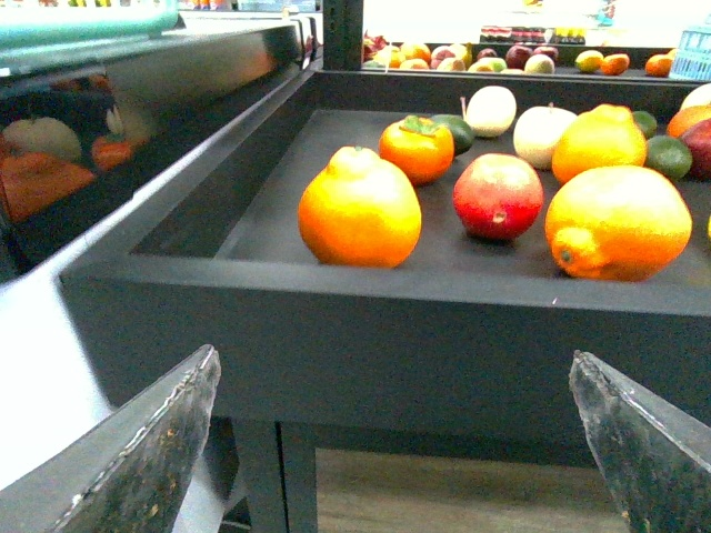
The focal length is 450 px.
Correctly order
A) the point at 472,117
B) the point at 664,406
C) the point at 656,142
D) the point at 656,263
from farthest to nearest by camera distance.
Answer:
the point at 472,117 > the point at 656,142 > the point at 656,263 > the point at 664,406

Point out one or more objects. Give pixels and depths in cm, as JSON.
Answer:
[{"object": "shelf", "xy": [444, 345], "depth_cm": 19.7}]

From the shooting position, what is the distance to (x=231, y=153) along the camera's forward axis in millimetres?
368

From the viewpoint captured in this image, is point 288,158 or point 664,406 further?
point 288,158

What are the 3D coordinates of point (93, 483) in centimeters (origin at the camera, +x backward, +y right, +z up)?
(-6.1, -3.6, -3.0)

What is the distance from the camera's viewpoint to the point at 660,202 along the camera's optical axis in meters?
0.28

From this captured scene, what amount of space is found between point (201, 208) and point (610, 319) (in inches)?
10.05

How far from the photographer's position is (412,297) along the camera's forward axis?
189mm

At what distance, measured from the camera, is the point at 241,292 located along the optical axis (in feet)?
0.63

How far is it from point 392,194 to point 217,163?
14.2 cm

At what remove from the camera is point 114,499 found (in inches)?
2.55

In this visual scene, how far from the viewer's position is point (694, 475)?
68mm

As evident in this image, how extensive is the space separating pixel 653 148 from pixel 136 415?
1.924 feet

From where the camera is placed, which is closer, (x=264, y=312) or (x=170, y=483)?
(x=170, y=483)

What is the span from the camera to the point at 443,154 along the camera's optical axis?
1.618ft

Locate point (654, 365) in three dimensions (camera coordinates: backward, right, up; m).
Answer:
(-0.193, 0.132, -0.042)

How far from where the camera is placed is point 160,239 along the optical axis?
9.61 inches

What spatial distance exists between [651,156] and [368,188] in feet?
1.27
